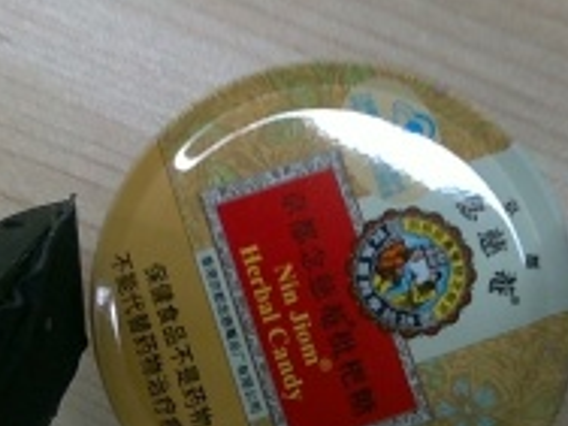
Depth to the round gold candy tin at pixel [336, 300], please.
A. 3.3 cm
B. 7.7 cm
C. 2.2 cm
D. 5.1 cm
B
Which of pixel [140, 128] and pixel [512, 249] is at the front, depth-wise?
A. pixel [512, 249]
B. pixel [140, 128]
A
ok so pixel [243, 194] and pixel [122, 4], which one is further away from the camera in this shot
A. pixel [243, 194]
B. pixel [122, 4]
B
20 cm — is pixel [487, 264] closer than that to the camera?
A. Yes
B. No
A
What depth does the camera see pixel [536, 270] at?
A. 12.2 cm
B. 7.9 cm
B
